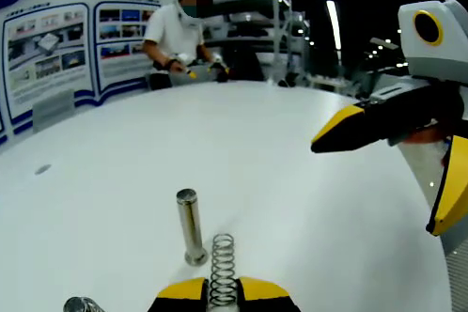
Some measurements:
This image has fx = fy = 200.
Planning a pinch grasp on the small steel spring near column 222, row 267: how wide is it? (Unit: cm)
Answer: Just about 1.6 centimetres.
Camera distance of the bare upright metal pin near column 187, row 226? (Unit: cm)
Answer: Approximately 11.5 centimetres.
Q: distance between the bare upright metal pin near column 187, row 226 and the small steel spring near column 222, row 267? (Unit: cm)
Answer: 4.1 centimetres or so.
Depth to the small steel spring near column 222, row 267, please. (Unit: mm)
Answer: Close to 130 millimetres.
